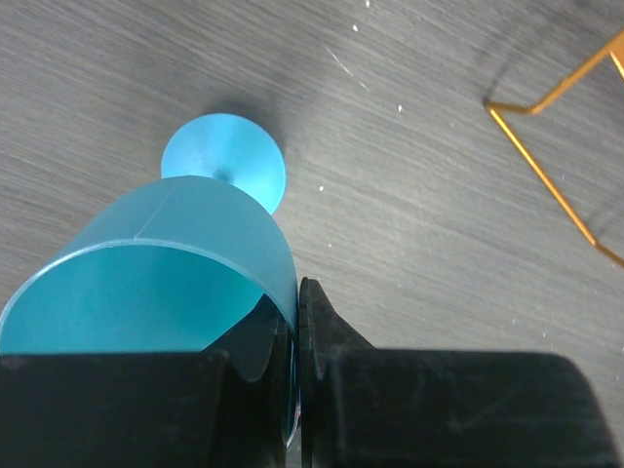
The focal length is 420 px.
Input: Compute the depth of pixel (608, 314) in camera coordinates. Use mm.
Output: 358 mm.
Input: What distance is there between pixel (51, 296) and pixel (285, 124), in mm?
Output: 186 mm.
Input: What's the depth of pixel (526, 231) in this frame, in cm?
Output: 31.7 cm.
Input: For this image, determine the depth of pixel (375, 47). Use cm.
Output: 25.2 cm.
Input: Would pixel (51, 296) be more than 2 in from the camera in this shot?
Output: Yes.
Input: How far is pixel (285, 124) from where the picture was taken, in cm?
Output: 27.1 cm.
